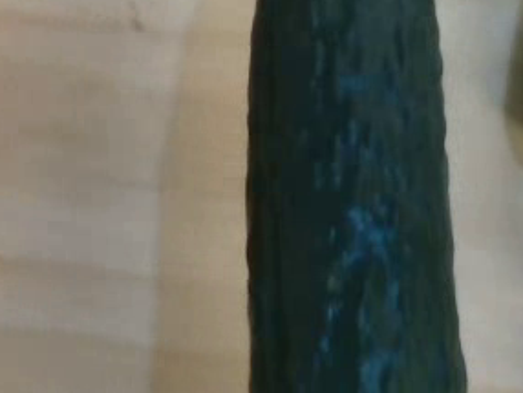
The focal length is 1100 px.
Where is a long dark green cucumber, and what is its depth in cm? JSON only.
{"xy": [357, 368], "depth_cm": 16.1}
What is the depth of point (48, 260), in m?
0.380
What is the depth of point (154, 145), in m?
0.390
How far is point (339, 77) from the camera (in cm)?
17.1
